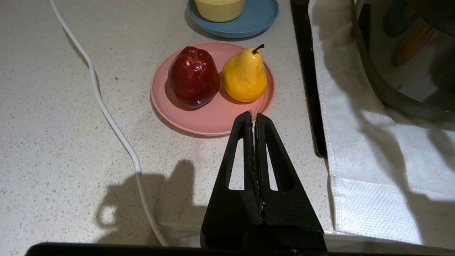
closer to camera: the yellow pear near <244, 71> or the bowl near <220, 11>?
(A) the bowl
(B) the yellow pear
B
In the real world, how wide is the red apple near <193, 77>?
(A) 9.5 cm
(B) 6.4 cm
B
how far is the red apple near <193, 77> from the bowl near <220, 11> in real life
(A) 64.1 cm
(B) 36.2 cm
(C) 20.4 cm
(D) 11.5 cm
C
